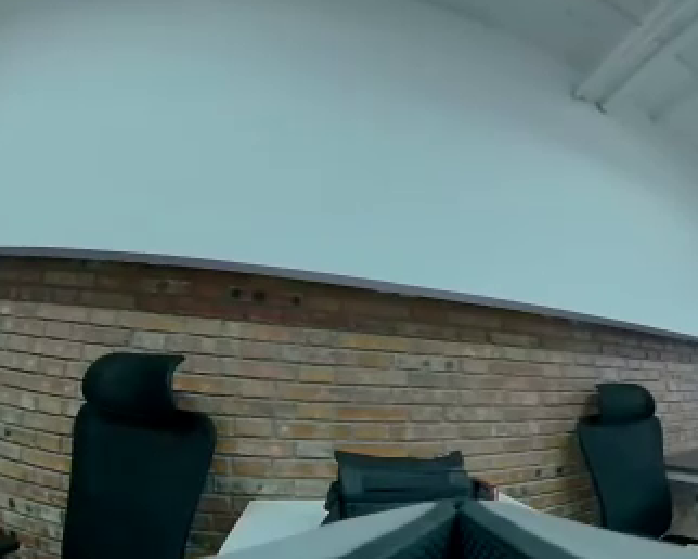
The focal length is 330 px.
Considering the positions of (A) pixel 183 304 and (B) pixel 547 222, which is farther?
(B) pixel 547 222

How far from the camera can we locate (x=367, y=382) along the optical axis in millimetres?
1018

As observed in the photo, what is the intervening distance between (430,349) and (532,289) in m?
0.430

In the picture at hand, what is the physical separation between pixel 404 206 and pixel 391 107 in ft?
1.414

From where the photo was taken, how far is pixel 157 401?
2.447 ft

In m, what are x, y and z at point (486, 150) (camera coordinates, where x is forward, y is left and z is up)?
(1.207, -0.509, 0.531)

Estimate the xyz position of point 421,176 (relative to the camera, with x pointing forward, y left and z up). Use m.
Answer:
(1.123, -0.236, 0.362)

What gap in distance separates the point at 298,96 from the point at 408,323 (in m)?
0.894

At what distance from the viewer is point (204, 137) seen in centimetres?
108.4

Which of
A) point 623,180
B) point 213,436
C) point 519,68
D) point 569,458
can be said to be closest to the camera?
point 213,436

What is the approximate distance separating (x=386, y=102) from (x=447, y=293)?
758 millimetres

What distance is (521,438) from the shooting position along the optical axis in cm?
97.9

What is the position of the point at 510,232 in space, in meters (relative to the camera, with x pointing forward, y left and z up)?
(1.099, -0.570, 0.189)

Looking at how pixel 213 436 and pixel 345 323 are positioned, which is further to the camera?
pixel 345 323

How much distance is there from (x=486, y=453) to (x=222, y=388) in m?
0.897

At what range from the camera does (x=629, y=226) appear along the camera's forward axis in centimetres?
122.4

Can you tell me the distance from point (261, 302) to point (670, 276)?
1.906 meters

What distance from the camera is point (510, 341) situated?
1110 mm

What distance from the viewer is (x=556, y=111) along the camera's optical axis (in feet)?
4.555

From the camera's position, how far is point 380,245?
1023 mm

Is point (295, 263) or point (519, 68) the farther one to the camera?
point (519, 68)

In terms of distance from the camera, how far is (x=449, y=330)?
1.103 meters

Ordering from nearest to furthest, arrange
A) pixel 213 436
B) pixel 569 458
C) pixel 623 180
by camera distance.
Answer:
pixel 213 436 → pixel 569 458 → pixel 623 180
